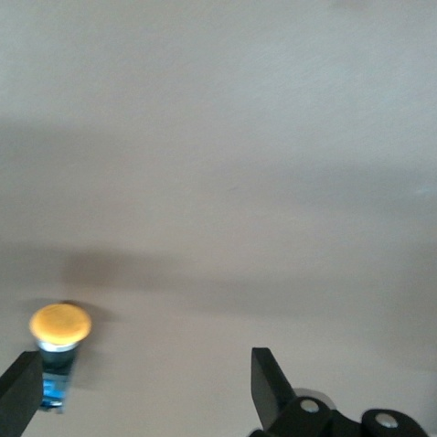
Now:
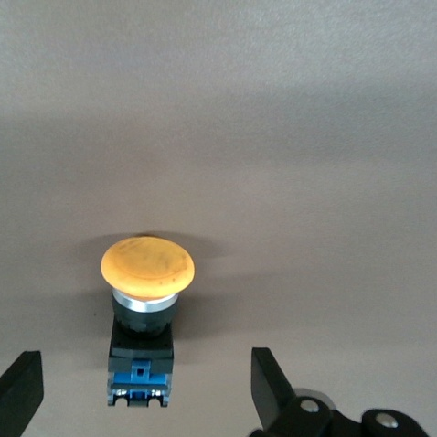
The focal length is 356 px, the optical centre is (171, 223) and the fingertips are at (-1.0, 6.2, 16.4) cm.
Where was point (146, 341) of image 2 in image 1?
[53, 369]
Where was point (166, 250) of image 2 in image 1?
[75, 316]
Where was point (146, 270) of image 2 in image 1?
[58, 327]
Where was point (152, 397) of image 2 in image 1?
[51, 406]
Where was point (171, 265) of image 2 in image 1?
[74, 326]
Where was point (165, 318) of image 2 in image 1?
[66, 356]
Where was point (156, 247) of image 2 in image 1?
[69, 313]
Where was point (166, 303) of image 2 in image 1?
[69, 347]
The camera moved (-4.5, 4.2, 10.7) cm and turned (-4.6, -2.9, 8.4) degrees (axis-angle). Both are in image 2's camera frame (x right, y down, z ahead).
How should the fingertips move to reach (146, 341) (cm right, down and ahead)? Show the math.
Match in image 1: (53, 369)
Lens distortion: small
With the camera's turn undone = (53, 369) rotated by (4.6, 2.9, -8.4) degrees = (95, 348)
Shift in x = 95 - 146 = -51 px
Pixels from centre = 95 - 171 = -76 px
Depth = (focal length × move right - pixels from centre × move ahead) / shift = (356 × (-4.5) - (-76) × 10.7) / (-51) = (-1602 - (-813.2)) / (-51) = -788.8 / (-51) = 15.5 cm
Right of the camera = (x - centre x) × depth / focal length = (146 - 171) × 15.5 / 356 = -1.1 cm
Down from the camera = (y - centre y) × depth / focal length = (341 - 223) × 15.5 / 356 = 5.1 cm
From the fingertips = (right, down, depth) - fingertips = (-1.1, 5.1, 15.5) - (-1.0, 6.2, 16.4) = (-0.1, -1.1, -0.9) cm
Is that point where the fingertips would close? maybe
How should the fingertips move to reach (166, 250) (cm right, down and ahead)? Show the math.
Match in image 1: (75, 316)
Lens distortion: small
With the camera's turn undone = (75, 316) rotated by (4.6, 2.9, -8.4) degrees = (108, 297)
Shift in x = 108 - 166 = -58 px
Pixels from centre = 108 - 171 = -63 px
Depth = (focal length × move right - pixels from centre × move ahead) / shift = (356 × (-4.5) - (-63) × 10.7) / (-58) = (-1602 - (-674.1)) / (-58) = -927.9 / (-58) = 16.0 cm
Right of the camera = (x - centre x) × depth / focal length = (166 - 171) × 16.0 / 356 = -0.2 cm
Down from the camera = (y - centre y) × depth / focal length = (250 - 223) × 16.0 / 356 = 1.2 cm
From the fingertips = (right, down, depth) - fingertips = (-0.2, 1.2, 16.0) - (-1.0, 6.2, 16.4) = (0.8, -5.0, -0.4) cm
Is that point where the fingertips would close? no
